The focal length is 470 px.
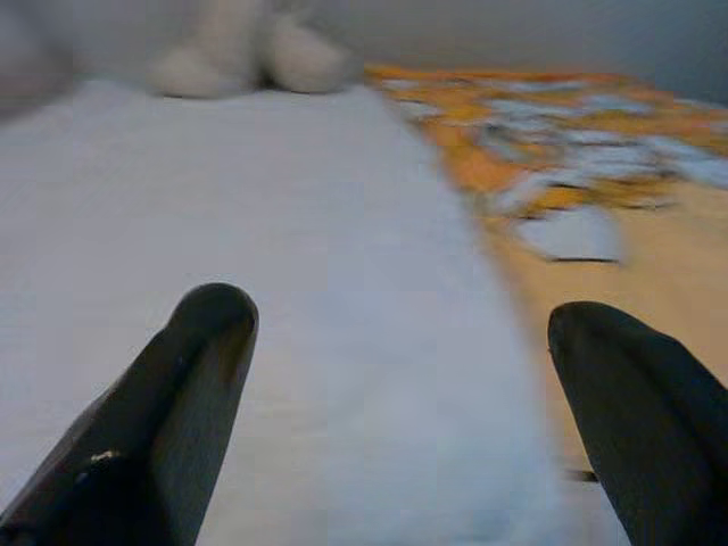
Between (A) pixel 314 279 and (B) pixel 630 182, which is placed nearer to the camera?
(A) pixel 314 279

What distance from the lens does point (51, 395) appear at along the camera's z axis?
0.314m

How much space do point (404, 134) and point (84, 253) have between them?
570 mm

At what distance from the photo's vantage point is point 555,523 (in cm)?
27.6

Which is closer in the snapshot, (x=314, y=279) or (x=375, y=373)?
(x=375, y=373)

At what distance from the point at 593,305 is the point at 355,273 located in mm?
359

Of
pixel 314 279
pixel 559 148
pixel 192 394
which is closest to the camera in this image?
pixel 192 394

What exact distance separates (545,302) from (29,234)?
540 mm

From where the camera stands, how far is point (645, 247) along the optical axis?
0.482m

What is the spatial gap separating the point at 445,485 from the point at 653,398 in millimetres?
237

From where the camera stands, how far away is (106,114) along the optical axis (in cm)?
93.8

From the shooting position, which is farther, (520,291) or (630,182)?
(630,182)

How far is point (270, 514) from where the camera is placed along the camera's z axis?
0.259 metres

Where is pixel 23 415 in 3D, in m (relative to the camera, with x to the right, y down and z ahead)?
(-0.225, 0.093, 0.300)

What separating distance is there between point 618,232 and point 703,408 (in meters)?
0.483

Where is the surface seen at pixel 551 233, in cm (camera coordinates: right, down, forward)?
(18.6, -4.0, 46.7)

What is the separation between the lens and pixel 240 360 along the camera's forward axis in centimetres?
9.3

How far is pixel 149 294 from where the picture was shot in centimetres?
41.6

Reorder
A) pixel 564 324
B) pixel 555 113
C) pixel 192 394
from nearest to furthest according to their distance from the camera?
pixel 192 394 < pixel 564 324 < pixel 555 113

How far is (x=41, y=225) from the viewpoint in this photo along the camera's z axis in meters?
0.522

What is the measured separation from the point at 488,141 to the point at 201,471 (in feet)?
2.358

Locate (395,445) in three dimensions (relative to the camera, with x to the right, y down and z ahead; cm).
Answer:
(1.8, 10.9, 29.4)

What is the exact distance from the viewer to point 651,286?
413 mm
